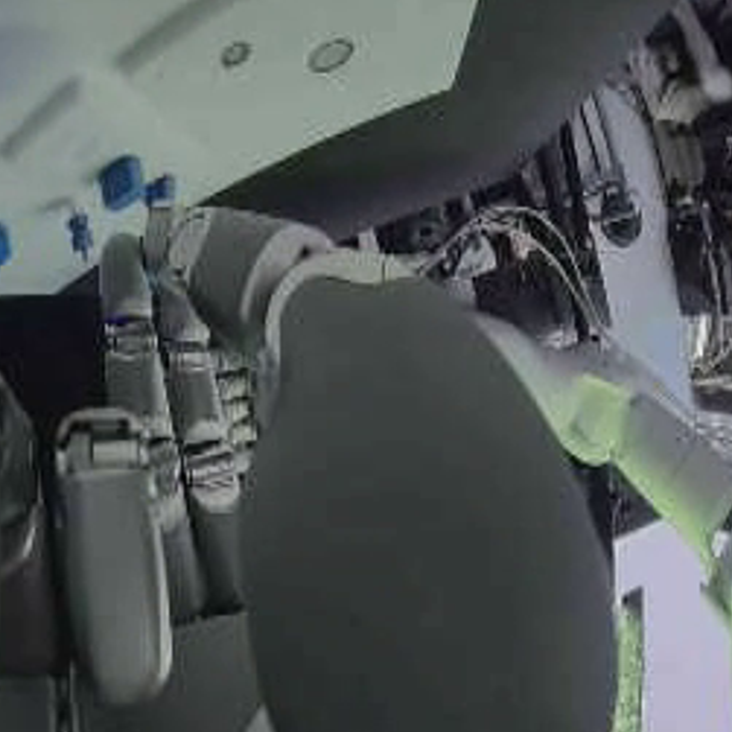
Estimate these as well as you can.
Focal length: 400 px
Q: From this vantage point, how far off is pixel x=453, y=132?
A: 37.0 centimeters
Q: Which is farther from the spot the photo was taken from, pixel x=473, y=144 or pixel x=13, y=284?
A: pixel x=473, y=144
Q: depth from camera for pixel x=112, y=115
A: 13.9 centimeters
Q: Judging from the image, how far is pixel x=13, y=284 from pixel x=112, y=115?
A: 21.0 centimeters
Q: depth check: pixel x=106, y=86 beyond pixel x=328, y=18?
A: no
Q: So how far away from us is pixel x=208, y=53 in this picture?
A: 13.4 centimeters
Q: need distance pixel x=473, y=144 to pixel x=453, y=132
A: 6.9 centimeters
